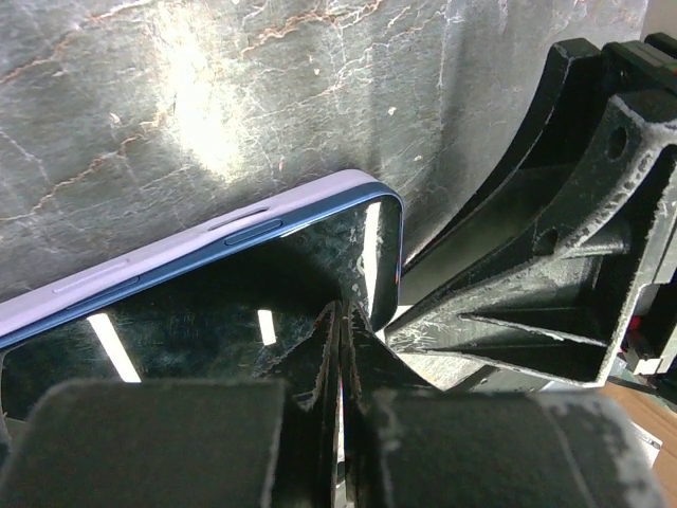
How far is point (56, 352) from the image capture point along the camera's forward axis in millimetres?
102

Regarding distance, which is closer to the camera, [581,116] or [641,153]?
[641,153]

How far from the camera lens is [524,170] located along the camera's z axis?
0.487 ft

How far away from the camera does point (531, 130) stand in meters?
0.15

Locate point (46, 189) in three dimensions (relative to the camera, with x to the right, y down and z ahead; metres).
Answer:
(-0.069, -0.015, 0.095)

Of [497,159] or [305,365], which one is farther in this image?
[497,159]

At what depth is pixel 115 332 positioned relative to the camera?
0.11m

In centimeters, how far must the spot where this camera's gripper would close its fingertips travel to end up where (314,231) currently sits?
3.7

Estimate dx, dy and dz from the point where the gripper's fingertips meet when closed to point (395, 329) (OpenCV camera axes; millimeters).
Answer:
(22, 11, 16)

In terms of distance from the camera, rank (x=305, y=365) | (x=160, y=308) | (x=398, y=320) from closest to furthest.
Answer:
1. (x=305, y=365)
2. (x=160, y=308)
3. (x=398, y=320)

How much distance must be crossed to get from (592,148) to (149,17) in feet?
0.37

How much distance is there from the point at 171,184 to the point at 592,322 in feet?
0.46

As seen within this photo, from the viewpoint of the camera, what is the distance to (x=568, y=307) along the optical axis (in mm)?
144

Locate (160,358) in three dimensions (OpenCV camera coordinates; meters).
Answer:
(-0.054, 0.030, 0.121)

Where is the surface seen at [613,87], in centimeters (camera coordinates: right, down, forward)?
(8.2, -5.1, 12.5)

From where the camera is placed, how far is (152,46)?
3.64 inches

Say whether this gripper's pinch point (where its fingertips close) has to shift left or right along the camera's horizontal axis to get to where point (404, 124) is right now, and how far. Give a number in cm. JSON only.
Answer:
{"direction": "right", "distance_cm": 2.3}

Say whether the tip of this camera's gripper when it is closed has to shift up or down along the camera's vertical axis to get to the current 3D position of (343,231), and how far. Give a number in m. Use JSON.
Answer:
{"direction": "up", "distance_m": 0.026}

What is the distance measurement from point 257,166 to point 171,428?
10.1cm

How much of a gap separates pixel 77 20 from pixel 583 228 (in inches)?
4.96

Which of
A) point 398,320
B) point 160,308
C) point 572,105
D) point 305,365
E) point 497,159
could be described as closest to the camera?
point 305,365

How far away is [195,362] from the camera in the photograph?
12.9cm

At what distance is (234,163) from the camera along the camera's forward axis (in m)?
0.12

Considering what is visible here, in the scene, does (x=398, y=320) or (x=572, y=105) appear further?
(x=398, y=320)

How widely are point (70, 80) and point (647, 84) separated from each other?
0.14 meters

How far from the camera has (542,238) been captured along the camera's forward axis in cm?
12.3
